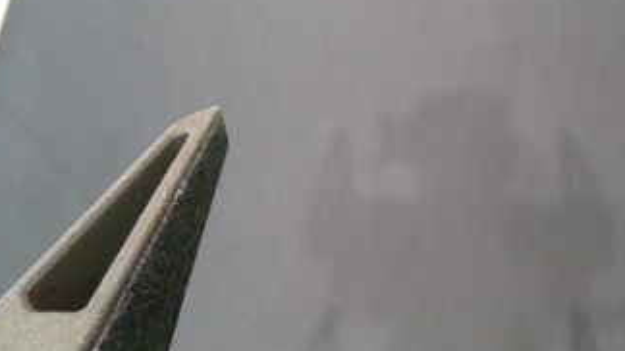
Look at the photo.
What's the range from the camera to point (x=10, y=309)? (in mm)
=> The depth is 83 mm.
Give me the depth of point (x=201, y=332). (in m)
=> 0.277 m from the camera.
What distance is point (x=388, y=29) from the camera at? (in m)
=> 0.309 m.
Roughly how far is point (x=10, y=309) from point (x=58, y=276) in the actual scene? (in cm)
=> Close to 0.8 cm.
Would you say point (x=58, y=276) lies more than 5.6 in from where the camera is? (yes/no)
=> No.
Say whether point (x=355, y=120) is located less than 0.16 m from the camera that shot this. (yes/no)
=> No.
